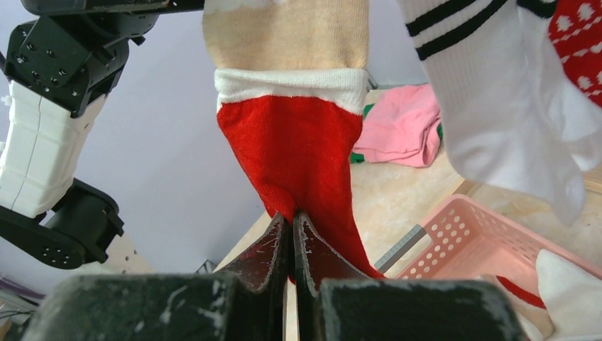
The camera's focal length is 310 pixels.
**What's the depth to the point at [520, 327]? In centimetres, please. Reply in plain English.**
The depth of the point at [520, 327] is 3.1 centimetres.

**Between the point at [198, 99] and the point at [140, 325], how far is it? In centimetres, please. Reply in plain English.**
The distance from the point at [140, 325] to the point at [198, 99] is 81.4 centimetres.

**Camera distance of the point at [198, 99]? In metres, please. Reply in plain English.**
Looking through the camera, the point at [198, 99] is about 0.780 metres away.

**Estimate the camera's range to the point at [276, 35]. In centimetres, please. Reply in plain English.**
The point at [276, 35] has a depth from the camera of 14.2 centimetres.

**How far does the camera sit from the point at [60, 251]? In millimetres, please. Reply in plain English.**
The distance between the lens and the point at [60, 251] is 366 millimetres.

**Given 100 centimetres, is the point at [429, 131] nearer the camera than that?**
Yes.

